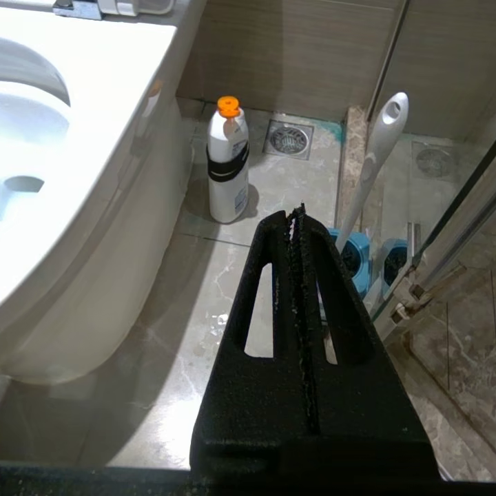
- 10 cm of clearance, enough for the cleaner at pixel <226, 135>?
- Yes.
- From this vantage point, how far off is the cleaner at pixel <226, 135>? Give it in centimetres.
- 65.4 cm.
